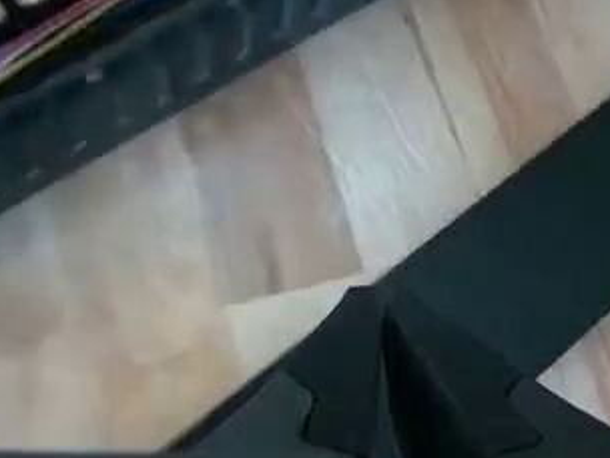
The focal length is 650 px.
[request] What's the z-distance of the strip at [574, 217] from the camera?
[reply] 208 mm
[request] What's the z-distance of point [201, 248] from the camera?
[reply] 202 mm
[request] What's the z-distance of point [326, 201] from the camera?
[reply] 208 mm
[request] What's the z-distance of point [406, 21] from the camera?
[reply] 225 mm
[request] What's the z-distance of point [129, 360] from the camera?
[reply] 193 mm
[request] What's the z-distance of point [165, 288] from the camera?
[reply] 198 mm
